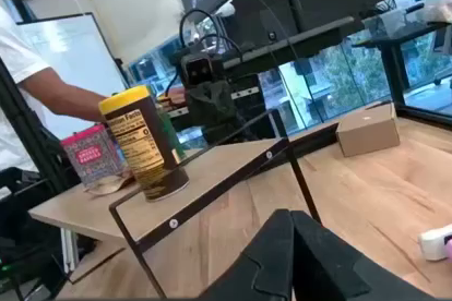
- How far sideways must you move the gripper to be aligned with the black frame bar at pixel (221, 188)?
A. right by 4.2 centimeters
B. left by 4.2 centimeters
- B
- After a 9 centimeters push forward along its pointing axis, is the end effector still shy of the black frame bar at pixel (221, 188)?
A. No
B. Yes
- B
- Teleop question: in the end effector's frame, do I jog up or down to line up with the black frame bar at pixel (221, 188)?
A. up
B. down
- B
